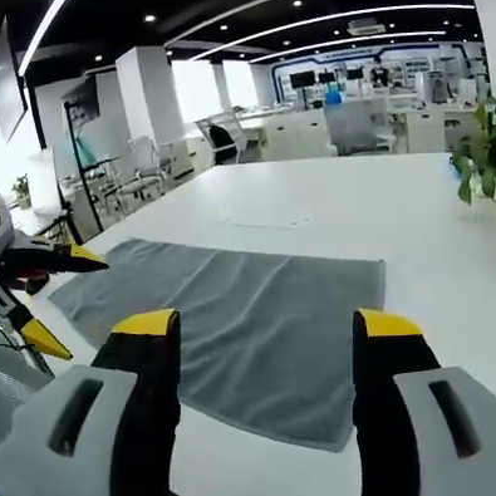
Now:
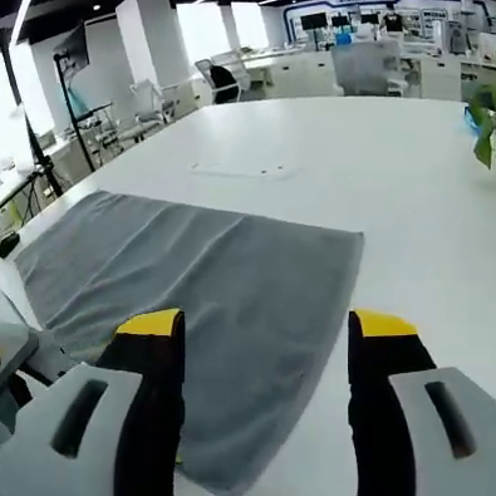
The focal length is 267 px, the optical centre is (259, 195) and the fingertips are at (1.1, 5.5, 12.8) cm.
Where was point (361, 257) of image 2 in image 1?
[385, 281]
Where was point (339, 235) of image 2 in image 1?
[365, 264]
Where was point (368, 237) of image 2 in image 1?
[388, 264]
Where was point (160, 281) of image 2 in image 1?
[225, 312]
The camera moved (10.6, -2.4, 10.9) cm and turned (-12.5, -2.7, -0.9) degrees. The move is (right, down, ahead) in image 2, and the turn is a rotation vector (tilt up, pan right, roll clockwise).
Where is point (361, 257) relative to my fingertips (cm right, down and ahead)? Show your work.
Same point in image 1: (385, 281)
Lens distortion: too large to triangulate
Depth: about 29.6 cm
Right of the camera: about 12.2 cm
Down from the camera: about 7.4 cm
From the fingertips = (right, down, depth) - fingertips = (12.2, 7.4, 29.6) - (1.1, 5.5, 12.8) = (11.1, 1.9, 16.8) cm
Would closing now pinch that exact spot? no
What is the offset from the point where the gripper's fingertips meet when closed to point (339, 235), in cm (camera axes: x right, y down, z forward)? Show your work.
Same point in image 1: (365, 264)
Lens distortion: too large to triangulate
Depth: about 33.5 cm
Right of the camera: about 10.4 cm
Down from the camera: about 5.2 cm
From the fingertips = (right, down, depth) - fingertips = (10.4, 5.2, 33.5) - (1.1, 5.5, 12.8) = (9.3, -0.3, 20.7) cm
Would closing now pinch that exact spot? no
